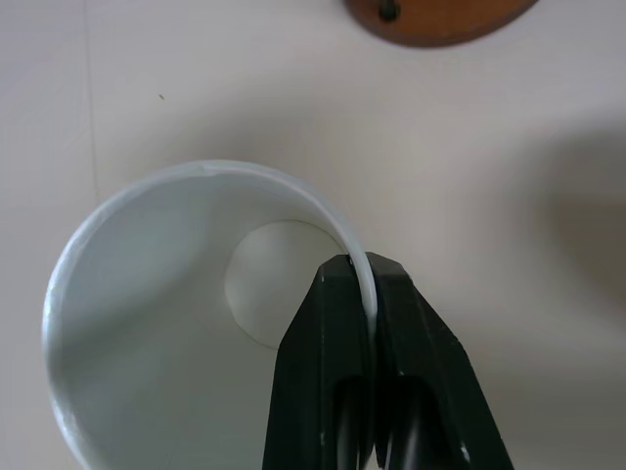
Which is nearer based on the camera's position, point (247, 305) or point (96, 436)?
point (96, 436)

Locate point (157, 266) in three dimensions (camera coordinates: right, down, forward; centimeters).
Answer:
(-4.3, 0.8, 10.7)

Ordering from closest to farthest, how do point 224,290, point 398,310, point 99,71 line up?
point 398,310 → point 224,290 → point 99,71

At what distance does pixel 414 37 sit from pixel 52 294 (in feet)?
0.595

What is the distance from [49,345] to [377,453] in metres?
0.071

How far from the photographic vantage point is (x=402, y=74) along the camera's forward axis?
0.624 feet

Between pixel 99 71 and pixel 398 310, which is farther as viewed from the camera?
pixel 99 71

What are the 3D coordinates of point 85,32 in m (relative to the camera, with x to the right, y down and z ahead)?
(-0.158, -0.142, 0.266)

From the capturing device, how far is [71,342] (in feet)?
0.277

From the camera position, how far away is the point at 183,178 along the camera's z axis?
0.246ft

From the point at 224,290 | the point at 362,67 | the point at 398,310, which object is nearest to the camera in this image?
the point at 398,310

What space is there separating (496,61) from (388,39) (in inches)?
2.05

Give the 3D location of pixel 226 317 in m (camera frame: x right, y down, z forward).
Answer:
(-0.032, 0.030, 0.143)

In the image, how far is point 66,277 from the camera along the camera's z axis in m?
0.082

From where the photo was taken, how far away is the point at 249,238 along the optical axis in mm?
146

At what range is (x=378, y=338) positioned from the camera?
6.7 centimetres

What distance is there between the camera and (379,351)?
66 millimetres

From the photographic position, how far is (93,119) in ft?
0.847

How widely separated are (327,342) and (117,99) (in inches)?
10.02

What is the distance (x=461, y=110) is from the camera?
0.180m

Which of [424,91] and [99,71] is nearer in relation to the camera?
[424,91]
